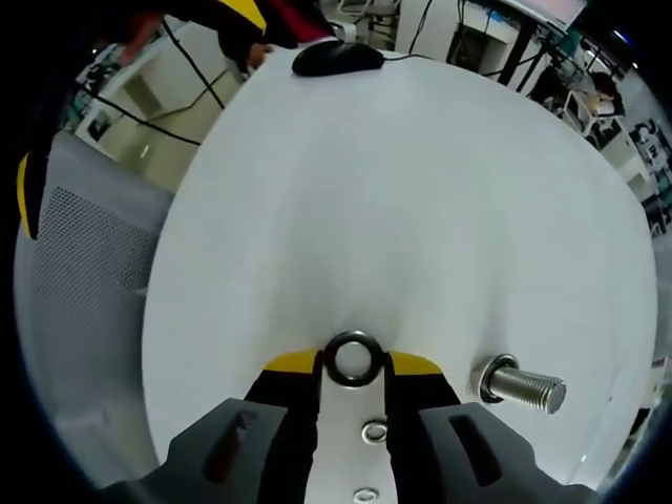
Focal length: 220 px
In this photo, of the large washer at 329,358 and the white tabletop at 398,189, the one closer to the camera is the large washer.
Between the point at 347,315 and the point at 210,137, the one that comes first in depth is the point at 347,315.
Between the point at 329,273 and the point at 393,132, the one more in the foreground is the point at 329,273.
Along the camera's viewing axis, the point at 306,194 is 15.1cm out.
